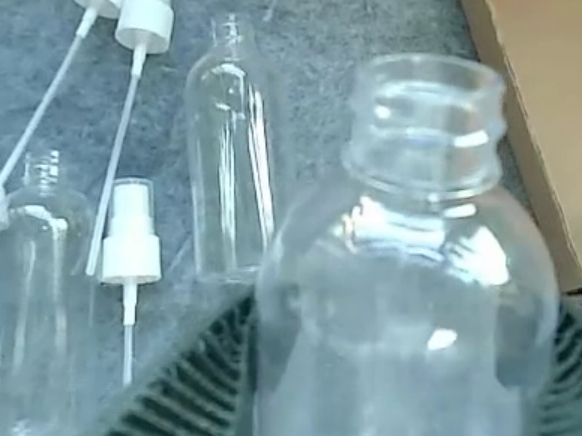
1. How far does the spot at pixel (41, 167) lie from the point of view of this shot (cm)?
The spot at pixel (41, 167) sits about 31.3 centimeters away.
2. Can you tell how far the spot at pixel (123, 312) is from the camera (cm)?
I'd estimate 28.7 centimeters.
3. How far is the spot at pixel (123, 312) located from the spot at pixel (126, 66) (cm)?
11.1 centimeters
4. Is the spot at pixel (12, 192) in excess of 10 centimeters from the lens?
Yes
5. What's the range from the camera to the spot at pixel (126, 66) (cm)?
It's roughly 31.7 centimeters from the lens.
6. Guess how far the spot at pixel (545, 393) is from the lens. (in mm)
Roughly 120 millimeters.
